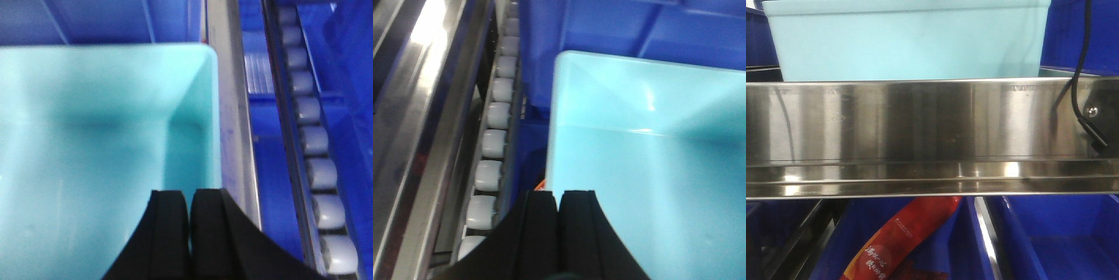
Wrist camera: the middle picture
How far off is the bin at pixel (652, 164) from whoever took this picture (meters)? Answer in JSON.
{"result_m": 0.315}

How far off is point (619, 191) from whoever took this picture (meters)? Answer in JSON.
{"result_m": 0.291}

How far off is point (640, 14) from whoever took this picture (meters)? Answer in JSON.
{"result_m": 0.220}

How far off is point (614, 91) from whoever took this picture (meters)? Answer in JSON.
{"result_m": 0.276}

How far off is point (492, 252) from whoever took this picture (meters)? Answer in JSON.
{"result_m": 0.076}

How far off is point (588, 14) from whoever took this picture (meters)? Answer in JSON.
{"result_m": 0.220}

